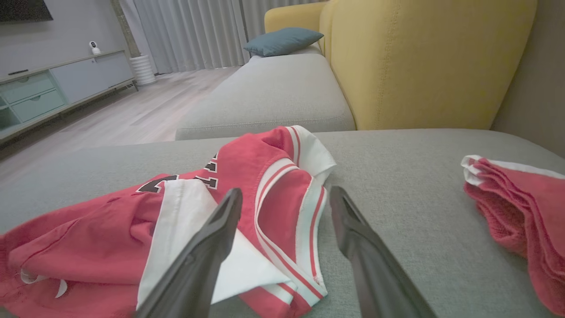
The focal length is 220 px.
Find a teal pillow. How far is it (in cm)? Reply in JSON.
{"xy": [289, 40], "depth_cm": 151.2}
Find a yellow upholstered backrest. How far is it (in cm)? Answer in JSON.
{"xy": [424, 56], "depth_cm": 43.2}
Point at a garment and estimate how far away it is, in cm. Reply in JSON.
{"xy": [517, 191], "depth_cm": 17.5}
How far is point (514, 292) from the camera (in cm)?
16.6
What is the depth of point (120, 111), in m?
2.088
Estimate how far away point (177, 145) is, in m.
0.462
